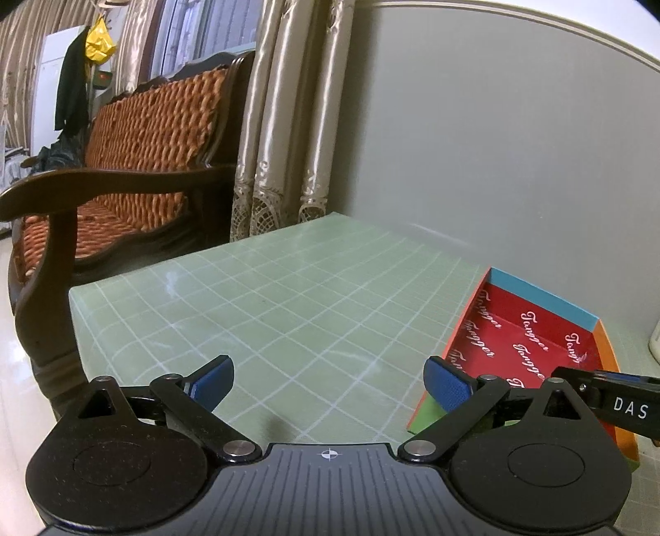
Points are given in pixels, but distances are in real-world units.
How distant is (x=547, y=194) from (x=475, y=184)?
0.145 m

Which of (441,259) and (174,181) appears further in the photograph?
(174,181)

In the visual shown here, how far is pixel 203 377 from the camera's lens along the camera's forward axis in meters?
0.103

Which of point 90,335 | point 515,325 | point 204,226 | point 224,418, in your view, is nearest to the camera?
point 224,418

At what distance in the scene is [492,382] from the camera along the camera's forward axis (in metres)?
0.089

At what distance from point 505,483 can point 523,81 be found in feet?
2.098

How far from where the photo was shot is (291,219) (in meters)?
0.689

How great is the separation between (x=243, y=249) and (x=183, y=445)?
1.198ft

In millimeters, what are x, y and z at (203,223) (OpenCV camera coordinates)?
(-313, -151, 707)

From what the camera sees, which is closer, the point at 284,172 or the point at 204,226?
the point at 284,172

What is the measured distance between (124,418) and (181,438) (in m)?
0.019

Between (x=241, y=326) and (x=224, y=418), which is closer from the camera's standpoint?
(x=224, y=418)

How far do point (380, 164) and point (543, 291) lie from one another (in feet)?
1.458

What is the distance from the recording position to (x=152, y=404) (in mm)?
80

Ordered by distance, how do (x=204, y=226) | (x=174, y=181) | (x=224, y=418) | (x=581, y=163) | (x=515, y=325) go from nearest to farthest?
(x=224, y=418)
(x=515, y=325)
(x=581, y=163)
(x=174, y=181)
(x=204, y=226)

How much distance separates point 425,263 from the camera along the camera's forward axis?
0.468m

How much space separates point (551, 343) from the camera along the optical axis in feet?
1.002

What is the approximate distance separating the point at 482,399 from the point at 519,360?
9.81 inches

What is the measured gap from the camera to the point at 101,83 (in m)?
1.370

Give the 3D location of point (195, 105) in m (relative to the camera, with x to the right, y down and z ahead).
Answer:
(-0.371, -0.495, 0.687)

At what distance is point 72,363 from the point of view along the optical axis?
478mm

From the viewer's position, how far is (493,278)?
1.108 ft

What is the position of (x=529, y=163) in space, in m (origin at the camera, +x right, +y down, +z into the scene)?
(0.366, -0.224, 0.448)
